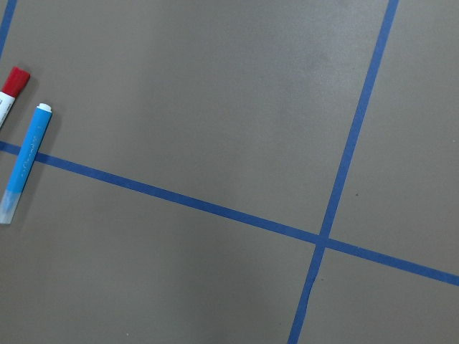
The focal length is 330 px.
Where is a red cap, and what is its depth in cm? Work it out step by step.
Position in the image: (18, 78)
Endpoints: (9, 94), (22, 69)
Size in pixels = √((22 − 9)² + (94 − 69)²) = 28 px
Actual size ≈ 3.1 cm
Distance = focal length × actual size ÷ size in pixels = 330 × 3.1 ÷ 28 = 36.5 cm
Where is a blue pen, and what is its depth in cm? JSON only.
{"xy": [41, 115], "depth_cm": 34.8}
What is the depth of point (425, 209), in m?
0.34
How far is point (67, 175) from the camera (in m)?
0.36
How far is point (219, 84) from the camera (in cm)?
35.4
